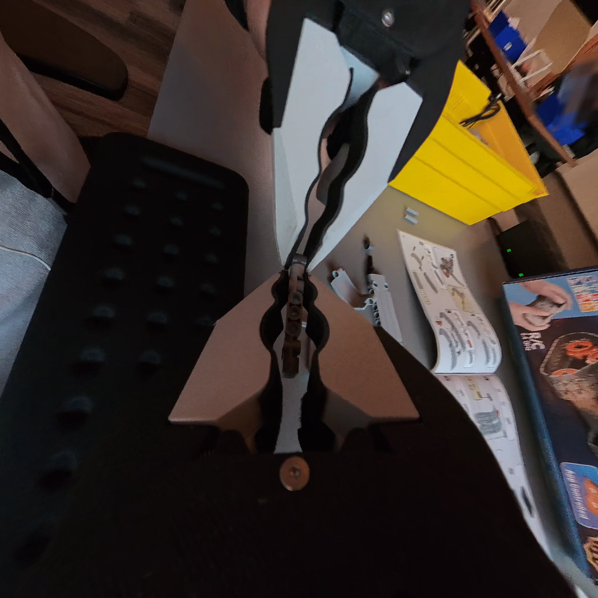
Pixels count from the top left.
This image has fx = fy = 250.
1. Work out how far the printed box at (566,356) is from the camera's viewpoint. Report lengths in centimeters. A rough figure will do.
30 cm from the camera.
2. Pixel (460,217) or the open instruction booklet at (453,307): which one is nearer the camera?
The closer one is the open instruction booklet at (453,307).
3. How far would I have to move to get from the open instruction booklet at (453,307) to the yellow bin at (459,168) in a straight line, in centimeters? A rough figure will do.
It's about 18 cm.
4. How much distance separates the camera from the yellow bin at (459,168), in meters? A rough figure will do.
Maybe 0.32 m.
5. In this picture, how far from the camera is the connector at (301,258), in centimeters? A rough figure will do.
Roughly 14 cm.
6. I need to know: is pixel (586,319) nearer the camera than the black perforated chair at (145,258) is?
Nope.
